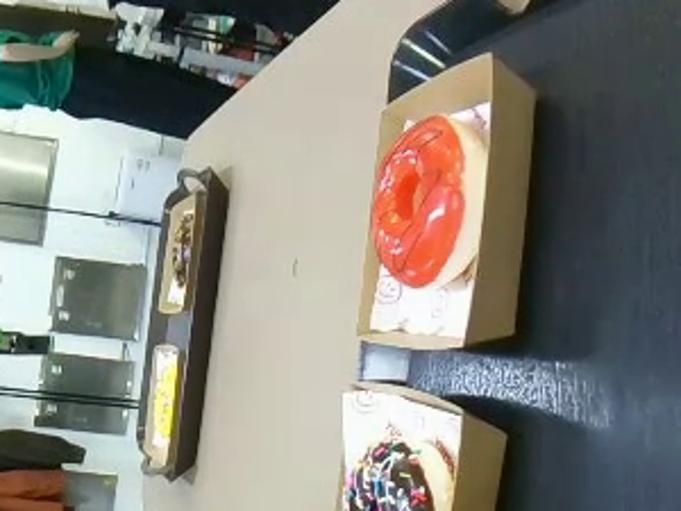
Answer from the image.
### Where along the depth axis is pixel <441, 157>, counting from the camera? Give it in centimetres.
Pixel <441, 157> sits about 42.7 cm away.

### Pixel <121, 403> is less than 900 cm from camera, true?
Yes

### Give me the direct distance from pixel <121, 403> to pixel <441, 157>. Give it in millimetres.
Somewhere around 4310 mm.

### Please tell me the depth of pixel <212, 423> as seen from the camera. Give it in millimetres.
It's 900 mm away.

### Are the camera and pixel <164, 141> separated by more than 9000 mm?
No

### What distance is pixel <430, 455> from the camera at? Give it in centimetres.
Around 39.8 cm.

